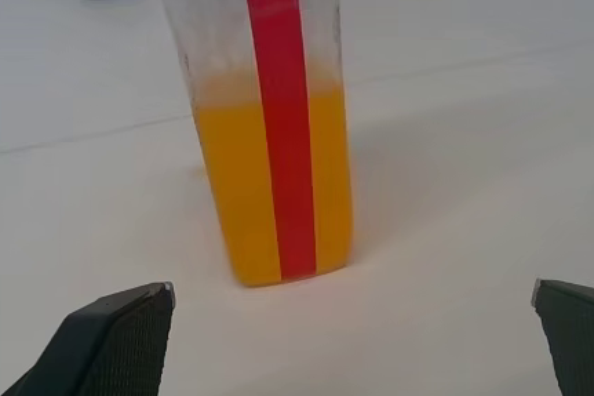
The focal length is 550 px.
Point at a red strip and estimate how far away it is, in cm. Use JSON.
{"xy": [290, 175], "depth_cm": 16.1}
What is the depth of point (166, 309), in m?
0.10
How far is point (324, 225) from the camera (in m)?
0.17
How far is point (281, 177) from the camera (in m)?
0.16
